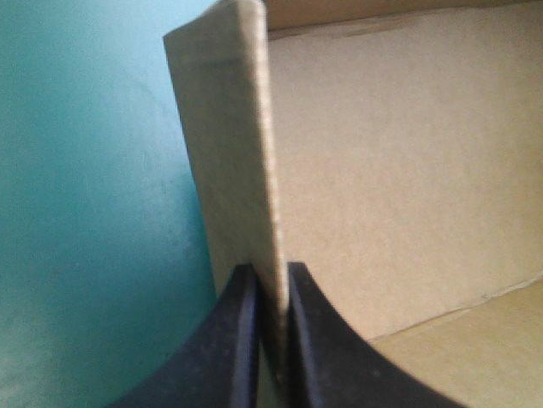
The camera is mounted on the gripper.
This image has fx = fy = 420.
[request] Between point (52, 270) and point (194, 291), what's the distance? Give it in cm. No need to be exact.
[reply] 9
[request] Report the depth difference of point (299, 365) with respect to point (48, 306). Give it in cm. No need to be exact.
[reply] -19
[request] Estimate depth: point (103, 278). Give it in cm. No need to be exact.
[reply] 28
